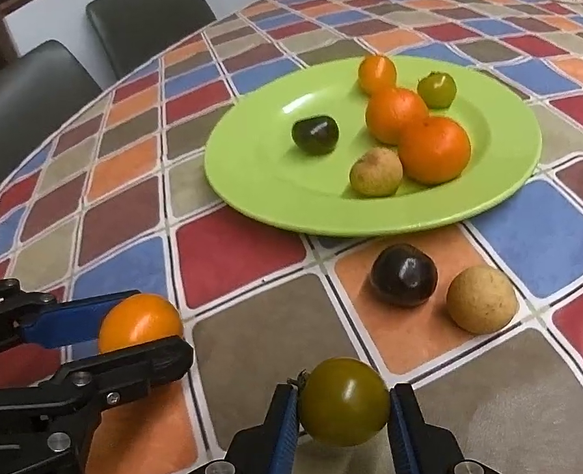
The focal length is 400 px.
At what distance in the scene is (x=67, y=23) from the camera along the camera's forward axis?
2.741 ft

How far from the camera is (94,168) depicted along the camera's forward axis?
1.130 ft

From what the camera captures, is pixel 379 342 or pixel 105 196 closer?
pixel 379 342

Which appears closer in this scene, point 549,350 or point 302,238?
point 549,350

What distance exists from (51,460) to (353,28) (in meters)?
0.53

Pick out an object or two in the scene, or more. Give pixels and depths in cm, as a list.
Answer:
- small green fruit (343, 410): 10.1 cm
- orange (140, 322): 14.6 cm

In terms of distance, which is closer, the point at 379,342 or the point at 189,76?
the point at 379,342

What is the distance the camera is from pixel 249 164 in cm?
25.2

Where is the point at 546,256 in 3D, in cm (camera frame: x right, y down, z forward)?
(12.5, 0.7, 17.0)

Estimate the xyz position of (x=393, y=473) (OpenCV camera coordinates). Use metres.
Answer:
(0.034, 0.083, 0.121)

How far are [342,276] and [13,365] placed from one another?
209mm

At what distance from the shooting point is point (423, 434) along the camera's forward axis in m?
0.08

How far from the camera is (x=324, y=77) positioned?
32.1cm

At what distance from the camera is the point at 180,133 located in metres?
0.34

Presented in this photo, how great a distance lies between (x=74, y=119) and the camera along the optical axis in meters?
0.48

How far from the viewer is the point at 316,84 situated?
12.48 inches

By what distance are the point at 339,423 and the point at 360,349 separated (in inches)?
2.44

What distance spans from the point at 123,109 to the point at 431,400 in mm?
454
